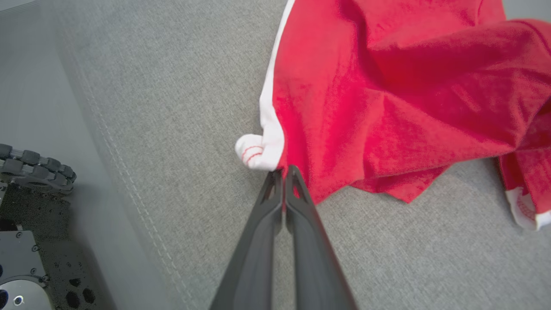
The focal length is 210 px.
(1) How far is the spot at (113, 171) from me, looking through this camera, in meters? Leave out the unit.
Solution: 0.152
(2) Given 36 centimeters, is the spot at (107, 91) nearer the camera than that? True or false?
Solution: true
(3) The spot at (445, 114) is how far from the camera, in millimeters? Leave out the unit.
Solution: 122
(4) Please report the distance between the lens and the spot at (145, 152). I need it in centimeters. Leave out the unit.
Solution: 15.2
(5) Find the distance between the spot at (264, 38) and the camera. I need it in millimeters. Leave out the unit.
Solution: 181
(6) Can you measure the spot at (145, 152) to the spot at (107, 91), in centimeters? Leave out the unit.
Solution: 6.8
